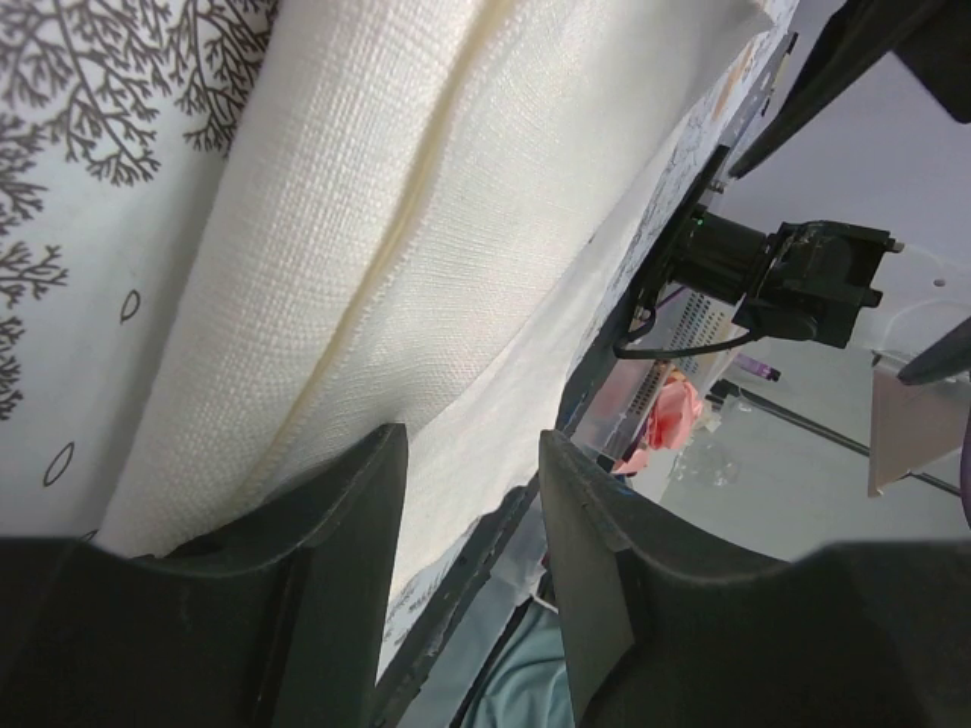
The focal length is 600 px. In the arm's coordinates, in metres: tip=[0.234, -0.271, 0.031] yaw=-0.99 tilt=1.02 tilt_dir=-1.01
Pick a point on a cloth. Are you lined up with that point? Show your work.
Cloth: pixel (392, 266)
Where the gripper would land if lowered straight down: (424, 418)
Error right in the image ≈ -0.014 m
Error up in the image ≈ 0.066 m
Image right, in the arm's axes = (cos(yaw), sin(yaw)) = (cos(-0.99), sin(-0.99)) = (0.549, -0.836)
Image up, in the arm's axes = (-sin(yaw), cos(yaw)) = (0.836, 0.549)
Move = error right · image right + error up · image up = -0.014 · (0.549, -0.836) + 0.066 · (0.836, 0.549) = (0.047, 0.048) m
New position = tip + move = (0.234, -0.271) + (0.047, 0.048) = (0.281, -0.223) m
Distance to move = √(0.047² + 0.048²) = 0.067 m
Lined up (within 0.02 m)? 0.067 ≥ 0.02, so no
